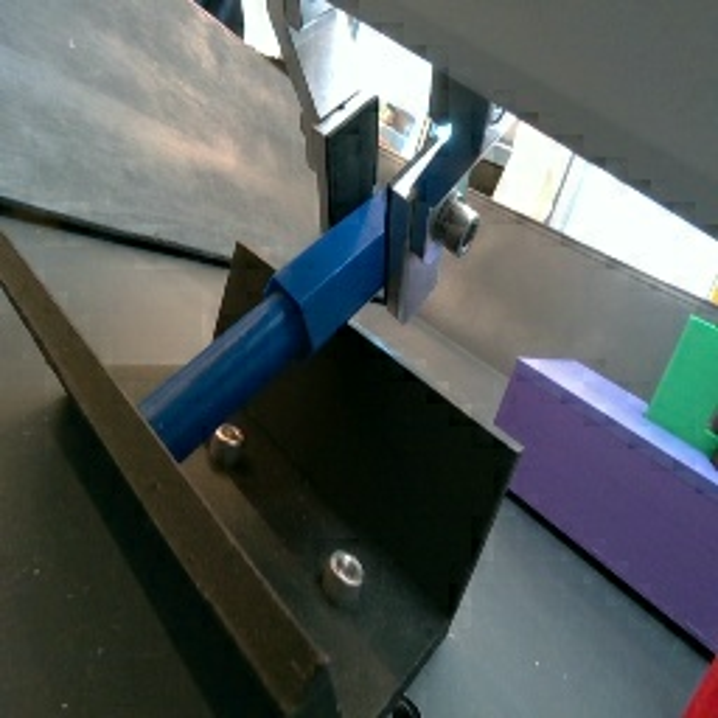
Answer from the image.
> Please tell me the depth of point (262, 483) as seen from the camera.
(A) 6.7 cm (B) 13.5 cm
(B) 13.5 cm
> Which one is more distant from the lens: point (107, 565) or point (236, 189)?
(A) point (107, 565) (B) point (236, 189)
(B) point (236, 189)
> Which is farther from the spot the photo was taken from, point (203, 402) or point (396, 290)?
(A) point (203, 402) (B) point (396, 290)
(B) point (396, 290)
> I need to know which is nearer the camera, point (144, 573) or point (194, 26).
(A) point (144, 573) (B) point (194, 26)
(A) point (144, 573)
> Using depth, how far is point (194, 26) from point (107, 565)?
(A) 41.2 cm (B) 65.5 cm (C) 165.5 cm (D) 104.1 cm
(A) 41.2 cm
